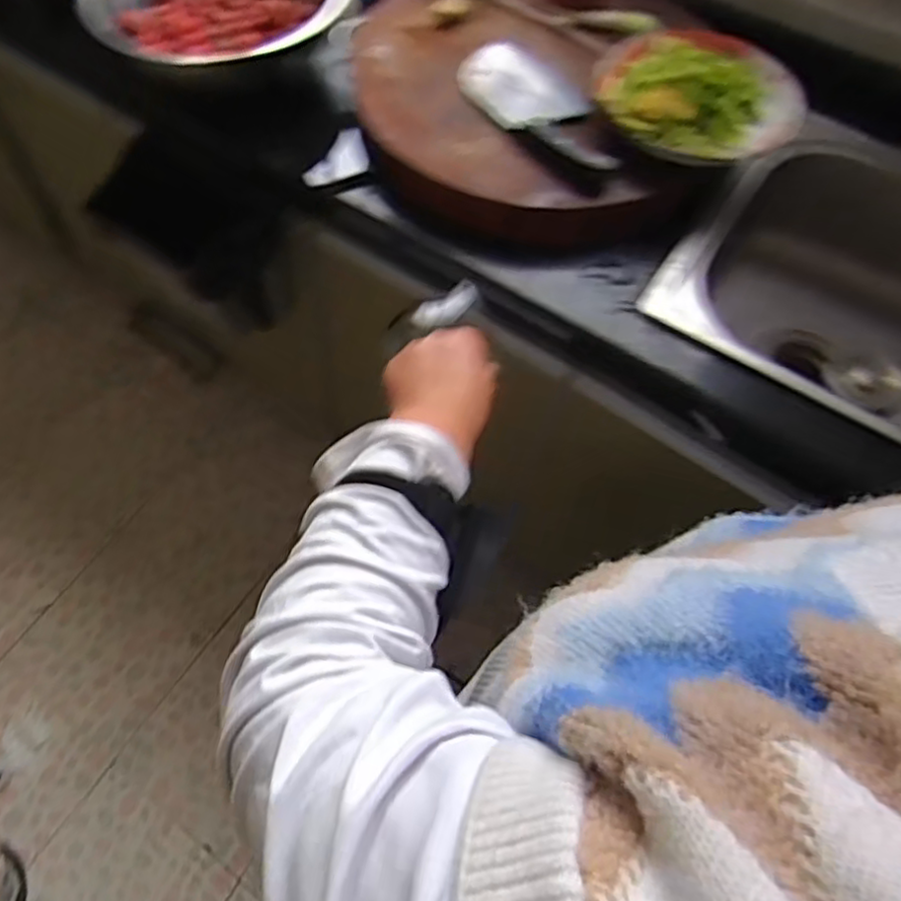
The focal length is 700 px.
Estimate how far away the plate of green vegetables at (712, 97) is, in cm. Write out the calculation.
Edge pixels: (592, 79), (805, 119)
Real size ≈ 23.7 cm
Size in pixels = √((805 - 592)² + (119 - 79)²) = 217 px
Depth = focal length · real size / size in pixels = 700 · 23.7 / 217 = 76.5 cm
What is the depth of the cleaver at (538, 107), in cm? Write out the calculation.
Edge pixels: (458, 67), (619, 168)
Real size ≈ 21.3 cm
Size in pixels = √((619 - 458)² + (168 - 67)²) = 190 px
Depth = focal length · real size / size in pixels = 700 · 21.3 / 190 = 78.5 cm
